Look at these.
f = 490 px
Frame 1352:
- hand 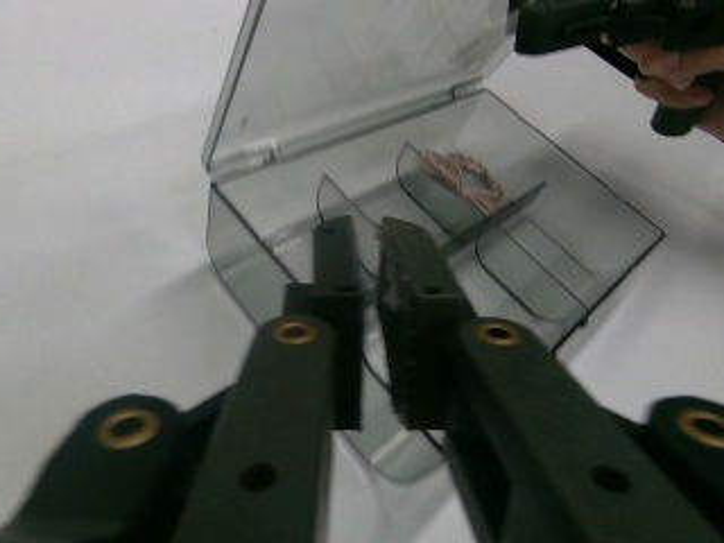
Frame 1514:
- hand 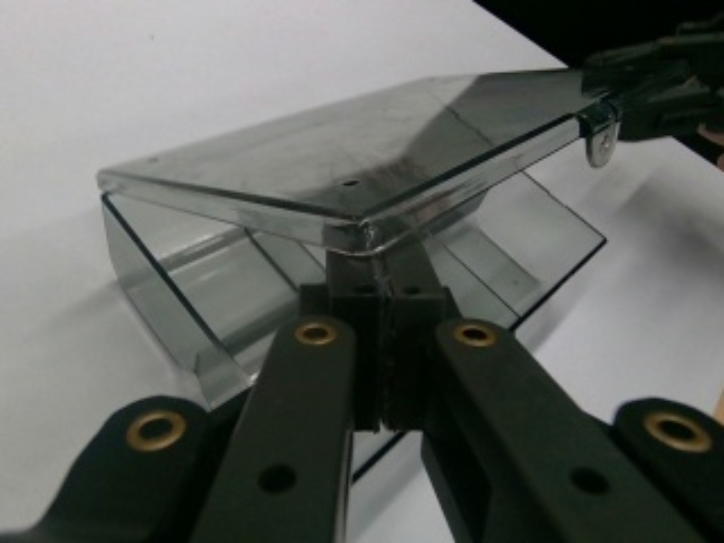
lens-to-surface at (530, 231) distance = 25.8 cm
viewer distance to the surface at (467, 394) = 6.5 cm
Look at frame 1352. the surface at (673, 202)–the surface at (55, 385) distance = 40.1 cm
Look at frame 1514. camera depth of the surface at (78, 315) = 17.9 cm
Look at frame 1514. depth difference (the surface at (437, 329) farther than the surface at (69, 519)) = 3.3 cm
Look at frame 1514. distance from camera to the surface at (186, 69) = 29.4 cm
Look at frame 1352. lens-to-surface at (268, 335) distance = 7.4 cm
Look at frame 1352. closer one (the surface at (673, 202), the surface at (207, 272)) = The surface at (207, 272)
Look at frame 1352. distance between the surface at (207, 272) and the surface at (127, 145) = 8.3 cm
